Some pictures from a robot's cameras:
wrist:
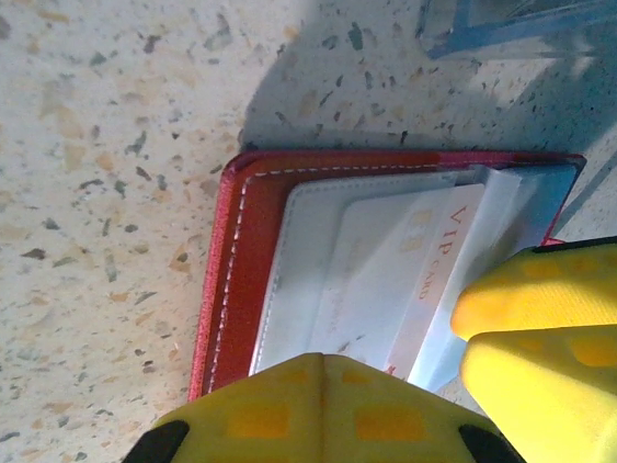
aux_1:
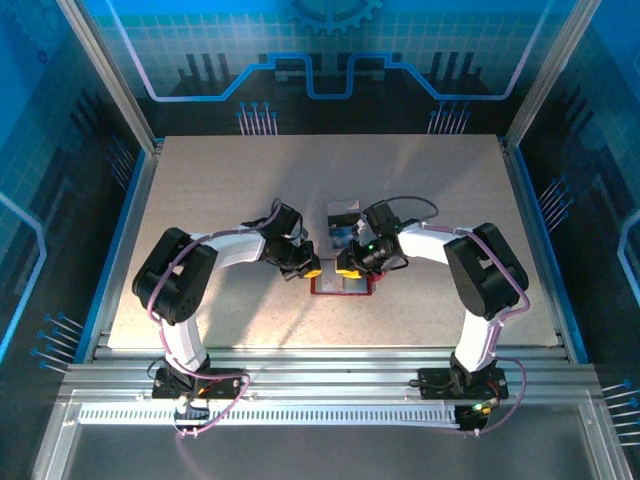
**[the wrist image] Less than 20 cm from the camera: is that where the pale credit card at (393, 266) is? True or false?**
true

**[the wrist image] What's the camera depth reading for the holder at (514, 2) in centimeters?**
9.9 cm, roughly.

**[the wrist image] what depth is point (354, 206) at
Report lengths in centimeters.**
I'd estimate 9.0 cm.

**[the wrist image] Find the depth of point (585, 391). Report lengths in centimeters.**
Close to 8.9 cm.

